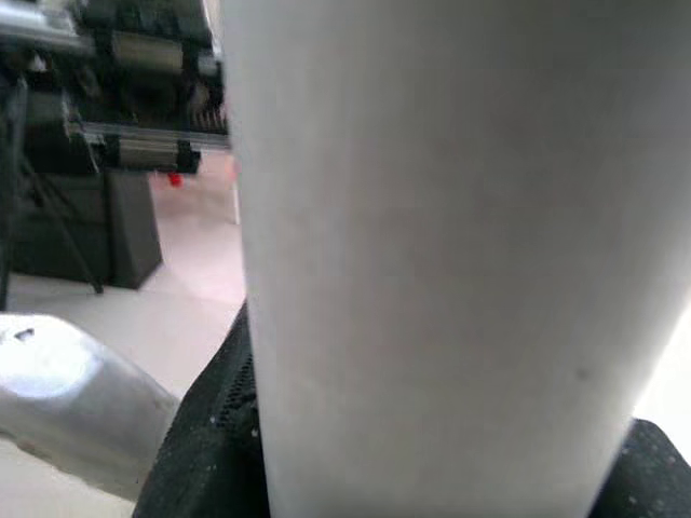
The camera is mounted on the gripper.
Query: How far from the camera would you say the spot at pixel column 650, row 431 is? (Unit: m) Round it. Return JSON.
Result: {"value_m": 0.07}
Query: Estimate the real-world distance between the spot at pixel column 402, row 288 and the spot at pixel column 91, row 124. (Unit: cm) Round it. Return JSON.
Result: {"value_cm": 14}
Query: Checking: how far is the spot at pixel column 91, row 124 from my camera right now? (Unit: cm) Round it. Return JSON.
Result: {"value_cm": 14}
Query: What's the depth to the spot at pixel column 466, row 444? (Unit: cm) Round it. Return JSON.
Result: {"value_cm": 6}
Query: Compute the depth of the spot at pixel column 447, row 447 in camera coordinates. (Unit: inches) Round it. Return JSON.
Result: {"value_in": 2}
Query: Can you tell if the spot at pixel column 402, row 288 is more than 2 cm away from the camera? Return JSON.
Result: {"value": true}
